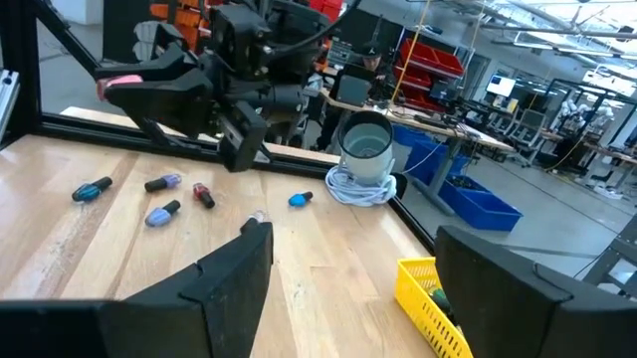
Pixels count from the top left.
<question>In the wrist-mounted camera's picture, how far above or below the tool's aim does the yellow tray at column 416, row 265 appear? [millimetres]</question>
<answer>221 mm down</answer>
<question>In the approach direction, what's the distance between the fingertips and the yellow tray? [millimetres]</question>
<answer>approx. 296 mm</answer>
<question>Relative to the gripper, how far over to the left or right is the yellow tray? [millimetres]</question>
<answer>127 mm right</answer>
